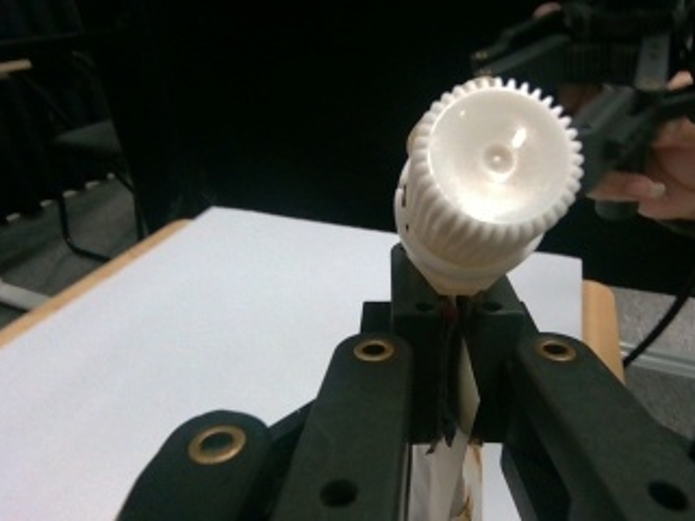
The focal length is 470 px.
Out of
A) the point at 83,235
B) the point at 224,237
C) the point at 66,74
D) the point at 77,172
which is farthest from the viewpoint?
the point at 77,172

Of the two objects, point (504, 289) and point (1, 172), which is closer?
point (504, 289)

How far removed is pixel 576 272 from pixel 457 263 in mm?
487

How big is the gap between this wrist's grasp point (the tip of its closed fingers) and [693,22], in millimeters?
179

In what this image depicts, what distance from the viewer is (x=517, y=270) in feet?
1.67

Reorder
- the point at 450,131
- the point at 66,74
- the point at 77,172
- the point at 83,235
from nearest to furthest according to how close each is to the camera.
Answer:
the point at 450,131, the point at 66,74, the point at 83,235, the point at 77,172

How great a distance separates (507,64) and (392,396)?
0.19 metres

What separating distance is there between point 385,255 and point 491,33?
2.431 ft

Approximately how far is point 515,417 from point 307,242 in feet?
1.74

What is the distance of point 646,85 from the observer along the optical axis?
0.513 feet

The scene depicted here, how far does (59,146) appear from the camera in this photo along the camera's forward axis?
173.5 centimetres

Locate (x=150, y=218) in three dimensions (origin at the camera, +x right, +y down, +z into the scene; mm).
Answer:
(-637, -139, 1608)

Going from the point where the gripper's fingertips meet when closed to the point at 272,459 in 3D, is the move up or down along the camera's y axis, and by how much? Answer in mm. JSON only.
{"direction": "down", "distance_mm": 17}

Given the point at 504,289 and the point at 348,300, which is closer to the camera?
the point at 504,289

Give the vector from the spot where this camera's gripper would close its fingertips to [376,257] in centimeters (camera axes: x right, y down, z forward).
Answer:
(1.5, -1.2, 44.5)

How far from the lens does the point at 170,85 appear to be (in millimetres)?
1440

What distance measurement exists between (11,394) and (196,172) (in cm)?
124.0

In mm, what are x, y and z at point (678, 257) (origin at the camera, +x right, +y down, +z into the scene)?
(854, -9, 1133)

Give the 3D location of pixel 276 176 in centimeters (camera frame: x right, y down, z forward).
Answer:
(-21.2, -25.6, 147.2)

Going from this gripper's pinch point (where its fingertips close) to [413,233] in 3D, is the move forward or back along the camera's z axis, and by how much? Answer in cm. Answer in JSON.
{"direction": "back", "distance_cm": 3.5}

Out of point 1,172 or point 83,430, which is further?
point 1,172

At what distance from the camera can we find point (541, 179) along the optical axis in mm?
65

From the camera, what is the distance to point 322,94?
126.9cm

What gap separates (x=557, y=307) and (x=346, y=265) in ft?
0.76

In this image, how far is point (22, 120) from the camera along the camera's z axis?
2.13 m

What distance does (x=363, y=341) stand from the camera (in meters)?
0.08

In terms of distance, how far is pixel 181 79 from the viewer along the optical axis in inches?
55.63
